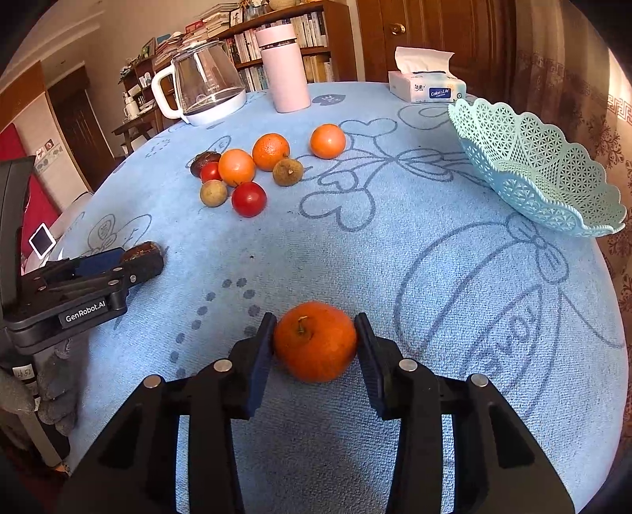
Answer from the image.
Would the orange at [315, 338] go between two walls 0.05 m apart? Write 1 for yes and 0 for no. 1
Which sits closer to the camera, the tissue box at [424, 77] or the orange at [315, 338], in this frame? The orange.
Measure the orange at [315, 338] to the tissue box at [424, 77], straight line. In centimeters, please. 44.1 cm.
